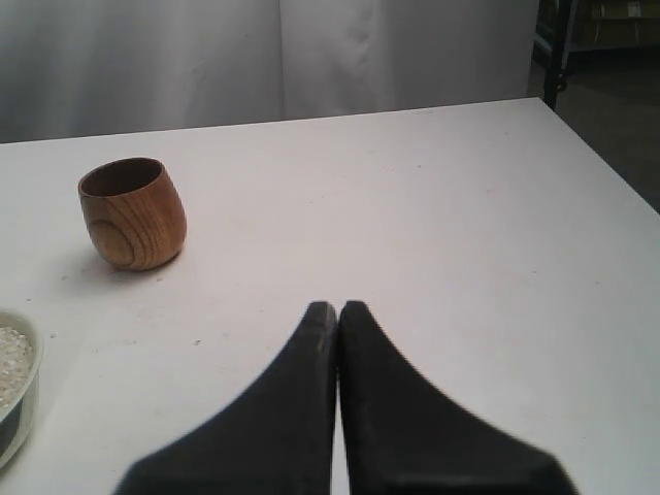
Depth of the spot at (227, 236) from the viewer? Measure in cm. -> 46.2 cm
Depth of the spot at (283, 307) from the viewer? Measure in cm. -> 38.3 cm
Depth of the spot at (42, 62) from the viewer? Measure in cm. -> 84.1 cm
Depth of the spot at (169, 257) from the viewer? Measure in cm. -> 43.0 cm
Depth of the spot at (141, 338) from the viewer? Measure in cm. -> 36.5 cm
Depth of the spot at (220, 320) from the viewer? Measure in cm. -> 37.4 cm
